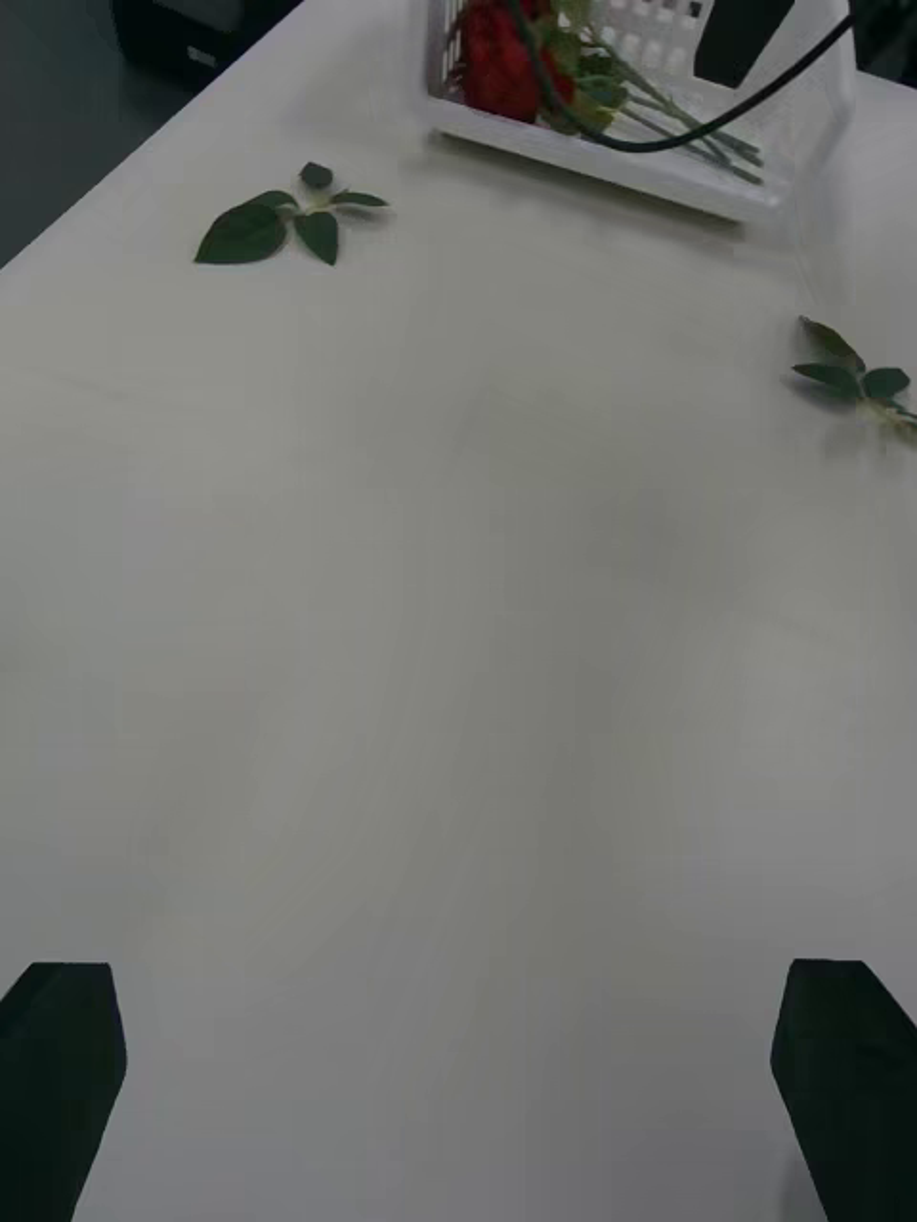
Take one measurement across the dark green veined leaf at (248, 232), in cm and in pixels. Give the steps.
True size ~ 5.7 cm
Edge pixels: (207, 232), (285, 232)
Size in the image = 285 - 207 = 78 px
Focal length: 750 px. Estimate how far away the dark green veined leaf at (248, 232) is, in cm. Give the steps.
Distance from the camera = focal length * true size / size in the image = 750 * 5.7 / 78 = 54.8 cm
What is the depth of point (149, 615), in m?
0.388
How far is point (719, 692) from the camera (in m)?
0.418
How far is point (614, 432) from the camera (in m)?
0.513
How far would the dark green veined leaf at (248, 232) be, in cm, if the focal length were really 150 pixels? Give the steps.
Distance from the camera = focal length * true size / size in the image = 150 * 5.7 / 78 = 11.0 cm
